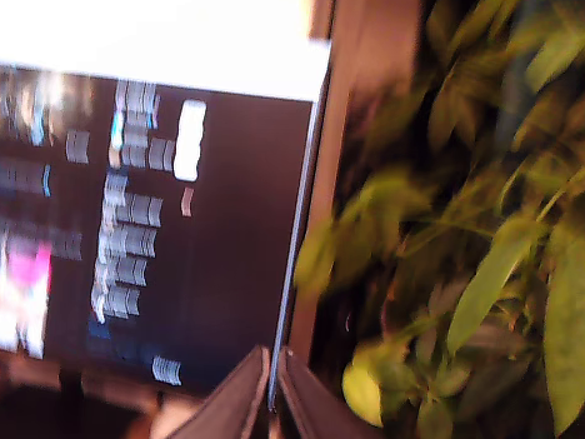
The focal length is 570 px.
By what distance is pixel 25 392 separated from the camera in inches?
27.82

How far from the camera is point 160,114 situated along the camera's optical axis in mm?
524

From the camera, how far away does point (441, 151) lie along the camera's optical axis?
0.580m

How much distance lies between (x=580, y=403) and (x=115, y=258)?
1.356ft

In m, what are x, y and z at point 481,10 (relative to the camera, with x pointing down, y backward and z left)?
(-0.173, -0.491, -0.157)

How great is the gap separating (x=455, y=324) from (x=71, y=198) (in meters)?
0.392

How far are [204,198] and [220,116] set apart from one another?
75 mm

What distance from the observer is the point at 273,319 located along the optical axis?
51.5 cm

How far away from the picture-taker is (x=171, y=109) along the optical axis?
522 mm

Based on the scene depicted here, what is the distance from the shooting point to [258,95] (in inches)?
19.89

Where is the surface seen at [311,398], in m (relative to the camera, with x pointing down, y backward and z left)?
(0.032, -0.102, -0.003)

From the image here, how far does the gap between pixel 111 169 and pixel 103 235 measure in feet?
0.212

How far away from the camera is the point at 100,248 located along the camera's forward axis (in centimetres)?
54.3

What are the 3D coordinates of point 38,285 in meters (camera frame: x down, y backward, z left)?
(0.067, -0.558, 0.255)

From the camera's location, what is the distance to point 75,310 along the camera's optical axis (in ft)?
1.809

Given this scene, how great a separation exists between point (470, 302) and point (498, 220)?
24.7cm

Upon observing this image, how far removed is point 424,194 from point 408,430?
0.216 metres

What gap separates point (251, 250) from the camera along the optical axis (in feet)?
1.689
